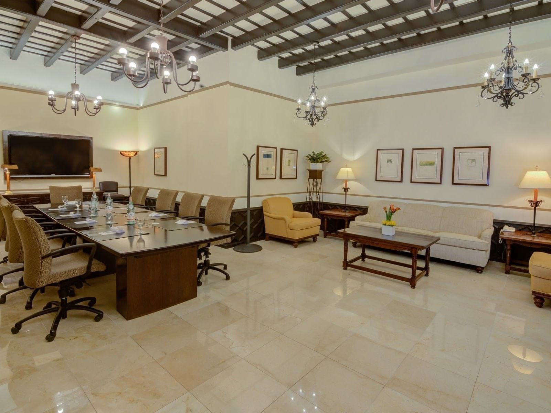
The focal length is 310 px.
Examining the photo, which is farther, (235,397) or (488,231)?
(488,231)

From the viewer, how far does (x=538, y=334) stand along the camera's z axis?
286 cm

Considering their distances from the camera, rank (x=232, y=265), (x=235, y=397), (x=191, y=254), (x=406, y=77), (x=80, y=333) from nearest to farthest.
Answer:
1. (x=235, y=397)
2. (x=80, y=333)
3. (x=191, y=254)
4. (x=232, y=265)
5. (x=406, y=77)

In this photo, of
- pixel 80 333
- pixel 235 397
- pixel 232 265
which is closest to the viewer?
pixel 235 397

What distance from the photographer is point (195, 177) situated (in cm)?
637

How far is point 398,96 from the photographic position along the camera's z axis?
19.8ft

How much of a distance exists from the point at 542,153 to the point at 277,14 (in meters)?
4.54

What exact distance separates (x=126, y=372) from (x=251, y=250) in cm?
342

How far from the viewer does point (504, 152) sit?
5.00 metres

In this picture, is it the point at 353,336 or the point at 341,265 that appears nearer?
the point at 353,336

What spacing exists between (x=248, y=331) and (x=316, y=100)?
454 cm

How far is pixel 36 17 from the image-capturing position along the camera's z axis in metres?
4.25

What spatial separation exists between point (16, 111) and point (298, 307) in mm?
7085

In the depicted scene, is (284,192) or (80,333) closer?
(80,333)

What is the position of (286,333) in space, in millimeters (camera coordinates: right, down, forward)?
(103, 1154, 2785)

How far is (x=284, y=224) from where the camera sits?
5.95 meters

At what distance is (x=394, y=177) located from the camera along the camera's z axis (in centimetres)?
618

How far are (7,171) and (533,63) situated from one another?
31.2 ft

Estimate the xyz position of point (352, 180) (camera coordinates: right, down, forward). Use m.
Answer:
(1.70, -0.59, 6.79)

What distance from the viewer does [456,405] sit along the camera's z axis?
6.46 ft

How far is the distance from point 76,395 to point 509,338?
350 cm

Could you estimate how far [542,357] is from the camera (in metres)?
2.50

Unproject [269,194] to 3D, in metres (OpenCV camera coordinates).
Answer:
(-0.12, -0.25, 6.54)
